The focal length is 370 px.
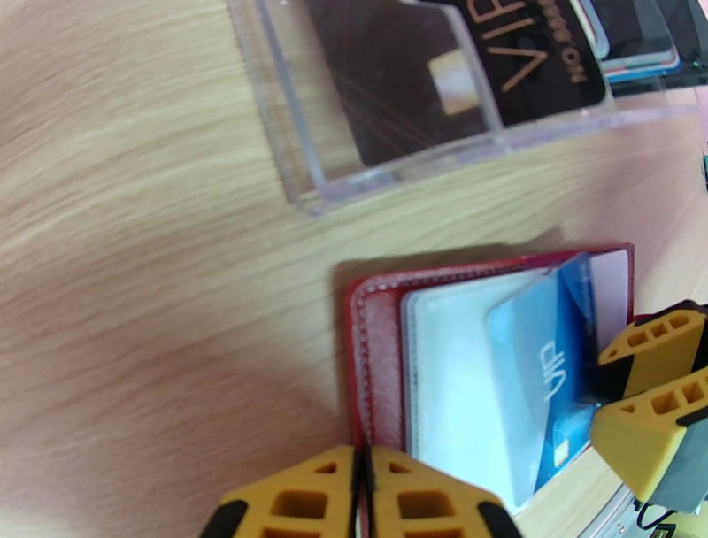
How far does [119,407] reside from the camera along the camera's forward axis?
0.07 meters

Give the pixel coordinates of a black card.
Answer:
[426,72]

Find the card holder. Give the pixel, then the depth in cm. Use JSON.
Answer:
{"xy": [375, 353], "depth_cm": 9.0}

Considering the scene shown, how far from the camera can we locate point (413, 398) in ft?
0.30

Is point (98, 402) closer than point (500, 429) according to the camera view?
Yes

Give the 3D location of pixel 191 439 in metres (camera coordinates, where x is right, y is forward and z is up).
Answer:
(-0.039, 0.075, -0.039)

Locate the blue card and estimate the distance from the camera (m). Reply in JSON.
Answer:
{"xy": [539, 380], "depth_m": 0.108}

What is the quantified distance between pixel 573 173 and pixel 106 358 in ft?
0.55

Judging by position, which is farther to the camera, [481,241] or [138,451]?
[481,241]

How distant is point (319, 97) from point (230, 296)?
5.1 centimetres

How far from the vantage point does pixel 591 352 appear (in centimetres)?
12.1

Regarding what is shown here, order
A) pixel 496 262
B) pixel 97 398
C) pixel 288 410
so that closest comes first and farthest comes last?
pixel 97 398 → pixel 288 410 → pixel 496 262

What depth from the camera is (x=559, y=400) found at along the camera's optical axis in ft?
0.37

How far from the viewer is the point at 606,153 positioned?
5.55 inches

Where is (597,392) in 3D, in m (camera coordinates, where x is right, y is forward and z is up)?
(0.100, 0.123, -0.048)

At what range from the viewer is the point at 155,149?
0.222 ft

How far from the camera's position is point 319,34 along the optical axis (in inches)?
3.08

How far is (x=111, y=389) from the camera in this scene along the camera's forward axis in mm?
67

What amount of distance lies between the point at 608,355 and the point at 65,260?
183 mm
